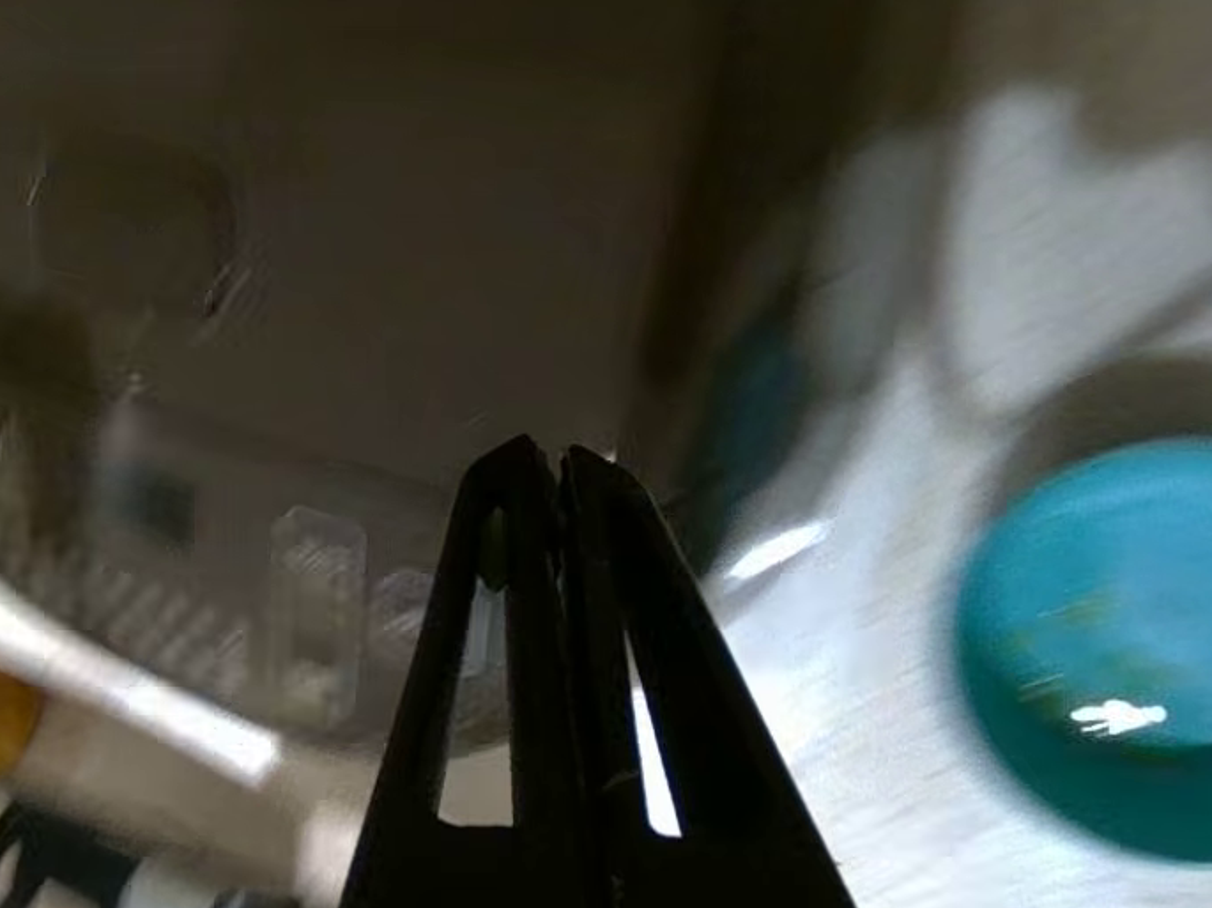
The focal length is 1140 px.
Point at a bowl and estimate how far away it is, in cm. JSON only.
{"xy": [1188, 646], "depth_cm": 32.1}
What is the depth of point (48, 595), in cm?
31.4
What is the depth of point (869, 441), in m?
0.367
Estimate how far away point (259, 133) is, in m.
0.245
